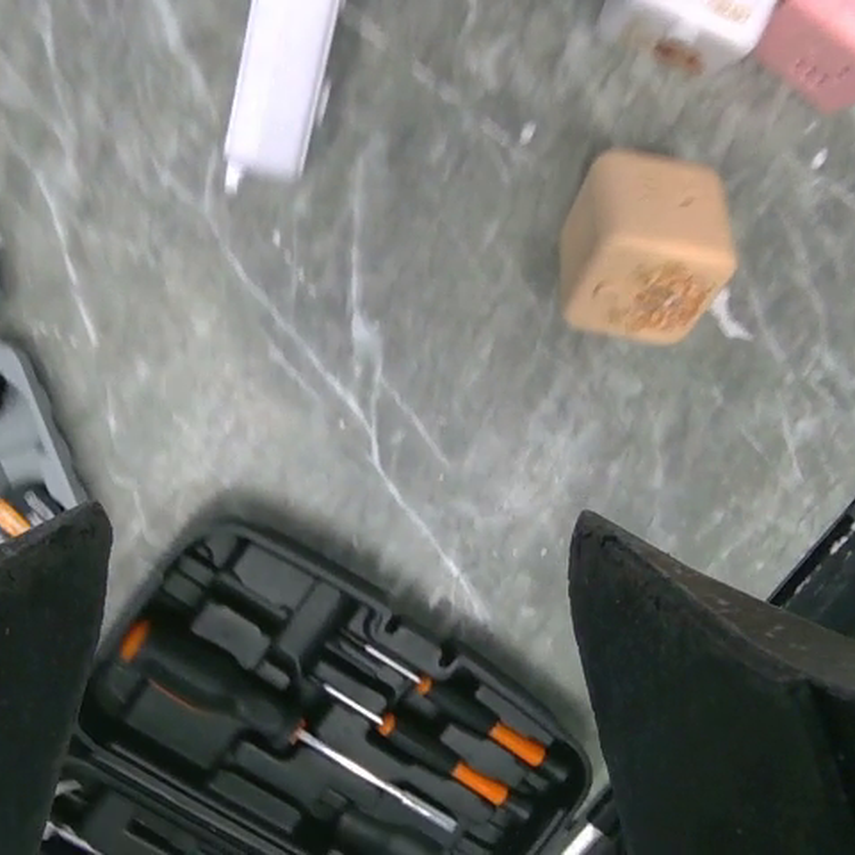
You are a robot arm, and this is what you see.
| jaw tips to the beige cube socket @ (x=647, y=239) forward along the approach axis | 16.8 centimetres |
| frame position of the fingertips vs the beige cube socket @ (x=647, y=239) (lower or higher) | Lower |
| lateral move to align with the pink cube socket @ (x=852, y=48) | Right: 19.8 centimetres |
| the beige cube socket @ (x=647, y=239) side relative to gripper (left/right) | Right |
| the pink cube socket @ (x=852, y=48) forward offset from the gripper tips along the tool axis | 23.5 centimetres |
